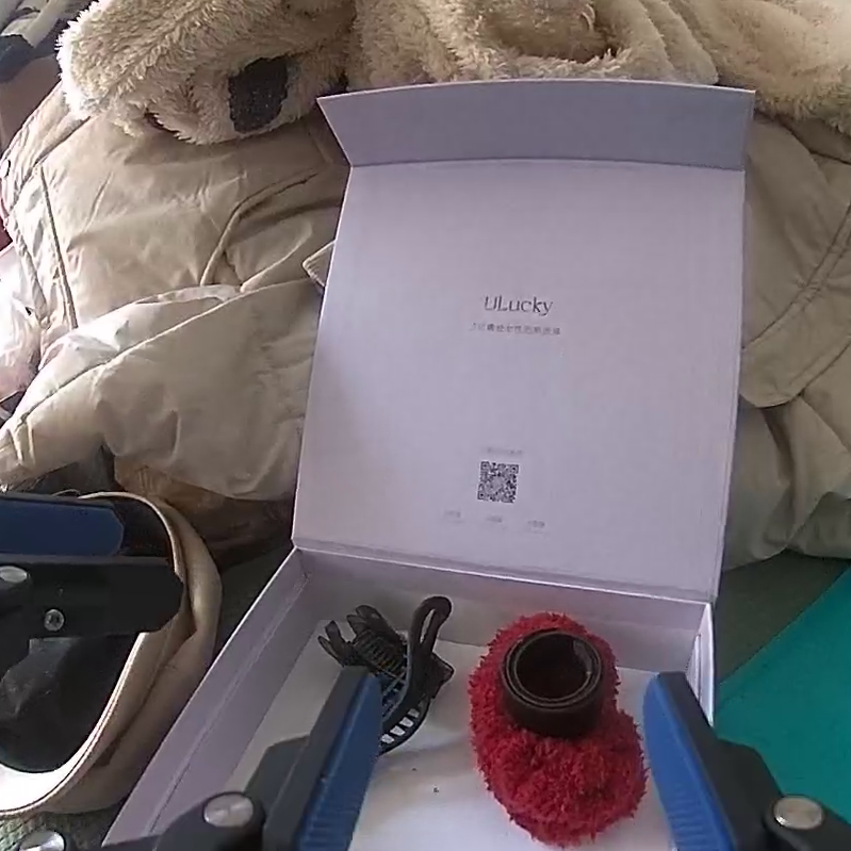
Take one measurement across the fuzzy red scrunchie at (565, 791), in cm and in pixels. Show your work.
True span: about 6.4 cm
Opposite edges: (475, 755), (619, 708)
Span in the image = sqrt((619 - 475)^2 + (755 - 708)^2) = 151 px
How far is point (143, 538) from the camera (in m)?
0.364
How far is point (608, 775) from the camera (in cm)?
24.6
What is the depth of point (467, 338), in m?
0.327
